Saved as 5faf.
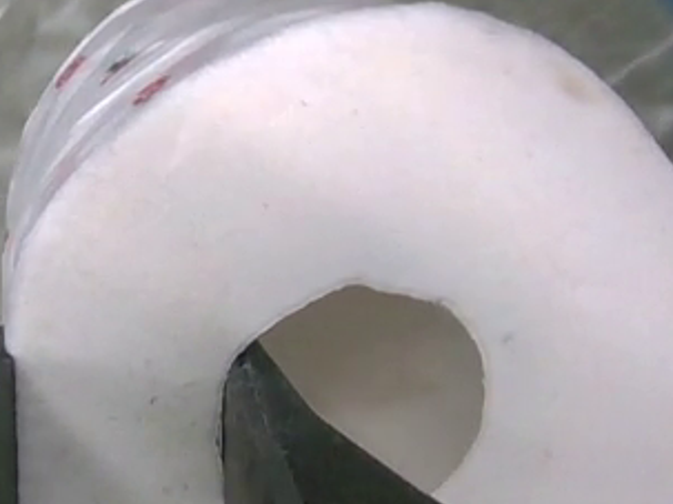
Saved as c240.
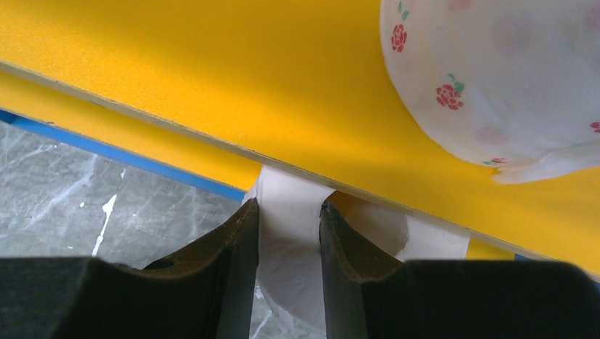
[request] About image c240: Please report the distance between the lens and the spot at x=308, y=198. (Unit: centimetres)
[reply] 14.0 centimetres.
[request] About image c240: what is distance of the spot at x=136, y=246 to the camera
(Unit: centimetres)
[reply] 34.1 centimetres.
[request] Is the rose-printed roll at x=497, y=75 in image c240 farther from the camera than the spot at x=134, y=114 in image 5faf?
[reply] No.
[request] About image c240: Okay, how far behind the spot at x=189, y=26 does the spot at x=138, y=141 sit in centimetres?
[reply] 11.9 centimetres.
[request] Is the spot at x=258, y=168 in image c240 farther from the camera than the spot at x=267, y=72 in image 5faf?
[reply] Yes.
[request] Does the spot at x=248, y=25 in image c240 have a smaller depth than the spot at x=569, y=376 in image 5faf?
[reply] Yes.
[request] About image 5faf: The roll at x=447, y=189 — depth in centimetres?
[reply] 12.9 centimetres.
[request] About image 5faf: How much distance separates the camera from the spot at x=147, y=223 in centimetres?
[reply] 12.0 centimetres.
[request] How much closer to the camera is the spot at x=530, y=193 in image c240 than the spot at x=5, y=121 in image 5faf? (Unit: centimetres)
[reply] 23.7 centimetres.
